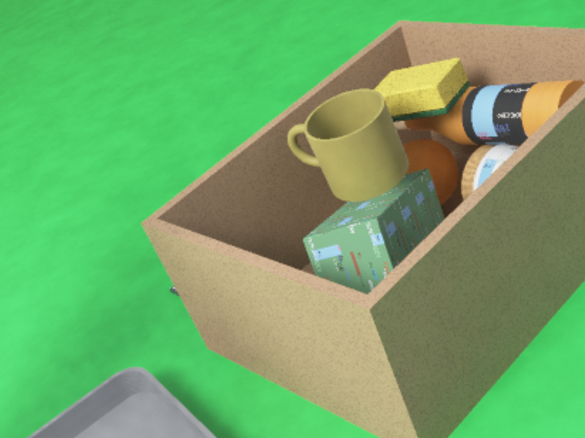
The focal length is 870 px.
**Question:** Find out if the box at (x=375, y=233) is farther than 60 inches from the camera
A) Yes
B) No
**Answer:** B

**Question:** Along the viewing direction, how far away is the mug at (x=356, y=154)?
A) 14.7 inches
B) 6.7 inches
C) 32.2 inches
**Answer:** C

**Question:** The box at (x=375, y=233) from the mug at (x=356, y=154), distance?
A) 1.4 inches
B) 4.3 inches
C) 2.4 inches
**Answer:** B

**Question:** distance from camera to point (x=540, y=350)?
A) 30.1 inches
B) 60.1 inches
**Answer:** A

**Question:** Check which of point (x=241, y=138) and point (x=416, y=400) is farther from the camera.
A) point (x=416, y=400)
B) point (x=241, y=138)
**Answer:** B

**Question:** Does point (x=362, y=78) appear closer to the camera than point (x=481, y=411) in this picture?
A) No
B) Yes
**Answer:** A

